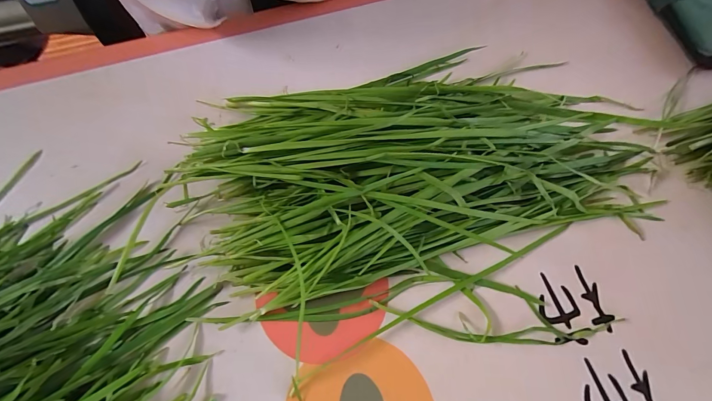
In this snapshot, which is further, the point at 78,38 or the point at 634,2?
the point at 78,38

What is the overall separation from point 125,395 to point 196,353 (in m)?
0.04

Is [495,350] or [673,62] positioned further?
[673,62]

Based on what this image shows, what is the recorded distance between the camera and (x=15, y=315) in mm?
217

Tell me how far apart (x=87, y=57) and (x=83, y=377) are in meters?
1.68

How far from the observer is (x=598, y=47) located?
31.0cm

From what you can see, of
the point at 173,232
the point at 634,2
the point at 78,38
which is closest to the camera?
the point at 173,232

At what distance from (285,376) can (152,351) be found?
93mm

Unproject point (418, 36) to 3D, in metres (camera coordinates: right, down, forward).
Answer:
(0.069, -0.179, 0.346)

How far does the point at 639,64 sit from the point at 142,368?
48.0 cm

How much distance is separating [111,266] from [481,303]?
27.3 centimetres

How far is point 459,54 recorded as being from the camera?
30.9 cm

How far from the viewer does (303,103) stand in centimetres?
27.3

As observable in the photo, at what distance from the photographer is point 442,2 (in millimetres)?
350

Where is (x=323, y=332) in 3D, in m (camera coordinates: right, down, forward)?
(-0.023, 0.091, 0.219)

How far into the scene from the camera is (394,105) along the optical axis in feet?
0.90

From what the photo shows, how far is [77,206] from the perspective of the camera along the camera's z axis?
0.26 m

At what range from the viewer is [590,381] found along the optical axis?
20.3cm

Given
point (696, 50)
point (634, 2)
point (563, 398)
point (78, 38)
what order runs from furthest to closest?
point (78, 38) > point (634, 2) > point (696, 50) > point (563, 398)

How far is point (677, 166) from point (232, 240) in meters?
0.35

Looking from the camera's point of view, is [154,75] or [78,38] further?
[78,38]

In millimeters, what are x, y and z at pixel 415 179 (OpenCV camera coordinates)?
(43, -15, 229)

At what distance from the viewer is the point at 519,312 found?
0.719ft
